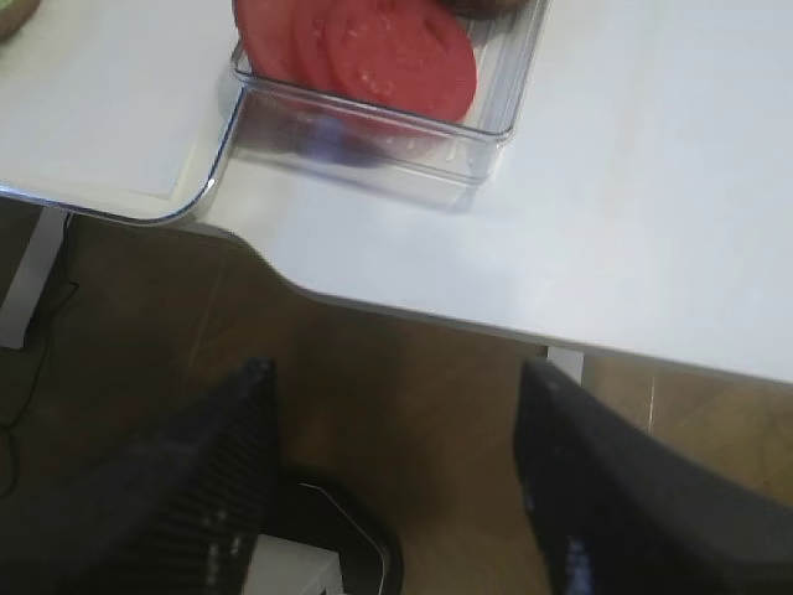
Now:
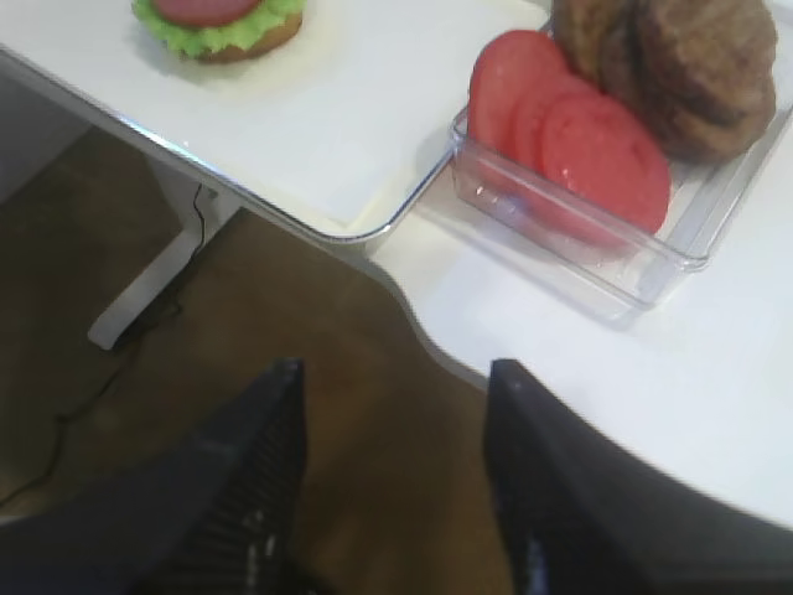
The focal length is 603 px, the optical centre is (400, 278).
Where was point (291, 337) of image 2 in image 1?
[201, 275]
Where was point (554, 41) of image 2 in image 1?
out of view
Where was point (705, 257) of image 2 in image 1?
[511, 126]
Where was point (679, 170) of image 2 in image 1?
[479, 29]
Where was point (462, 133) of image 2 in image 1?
[246, 71]
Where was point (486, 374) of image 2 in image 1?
[351, 297]
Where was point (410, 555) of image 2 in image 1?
[381, 427]
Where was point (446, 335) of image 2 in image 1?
[304, 272]
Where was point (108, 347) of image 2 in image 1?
[19, 346]
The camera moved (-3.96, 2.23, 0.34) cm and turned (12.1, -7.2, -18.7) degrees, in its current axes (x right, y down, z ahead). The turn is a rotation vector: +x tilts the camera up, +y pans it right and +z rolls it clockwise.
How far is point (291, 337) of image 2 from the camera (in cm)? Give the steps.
Same point in image 1: (201, 275)
Lens distortion: small
With the camera's turn undone = (201, 275) rotated by (-12.1, 7.2, 18.7) degrees = (270, 349)
Shift in x = 270 − 291 = -21 px
Pixels from centre = 270 − 400 = -130 px
Depth = (focal length × move right − pixels from centre × move ahead) / shift = (603 × (-3.96) − (-130) × 0.34) / (-21) = (-2387.88 − (-44.2)) / (-21) = -2343.68 / (-21) = 111.6 cm
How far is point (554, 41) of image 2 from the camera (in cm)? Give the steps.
Same point in image 1: out of view, so can't triangulate
Depth ≈ 32.0 cm
